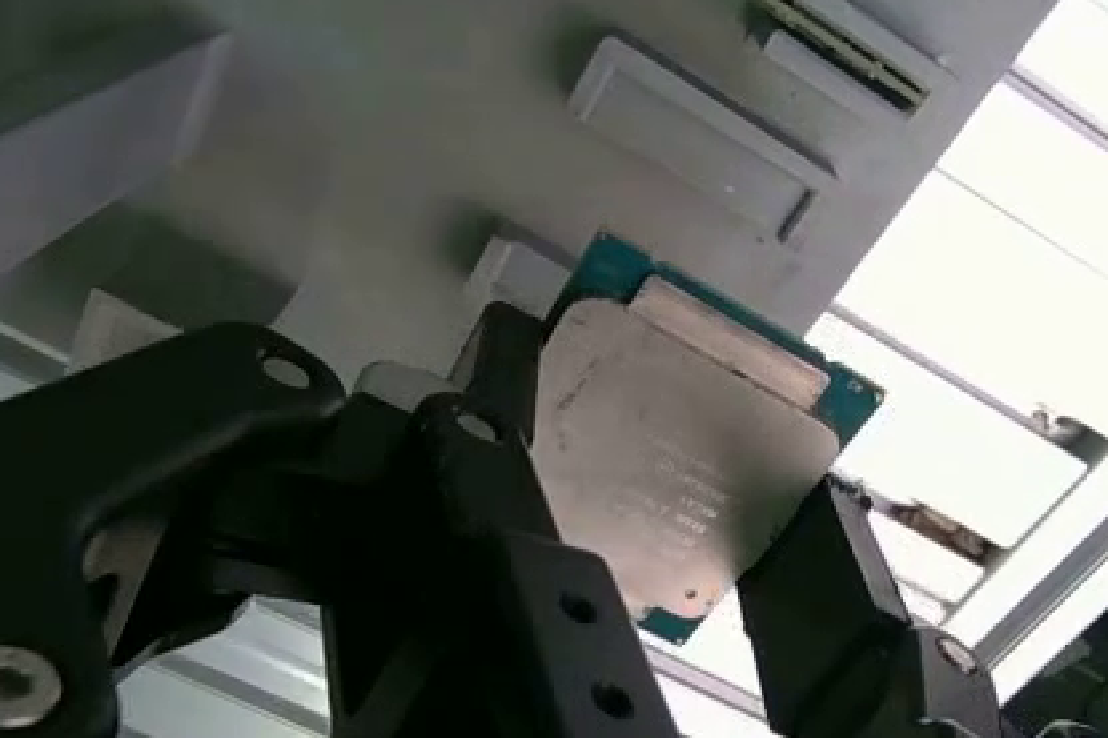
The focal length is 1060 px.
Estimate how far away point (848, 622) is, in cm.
13.3
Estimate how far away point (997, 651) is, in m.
0.305
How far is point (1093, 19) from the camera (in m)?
0.217
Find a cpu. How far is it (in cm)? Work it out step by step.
Position in the image: (691, 456)
Edges: (543, 334), (785, 526)
Apparent size = √((785 - 543)² + (526 - 334)²) = 309 px
True size ≈ 4.5 cm
Distance = focal length × true size / apparent size = 1060 × 4.5 / 309 = 15.4 cm
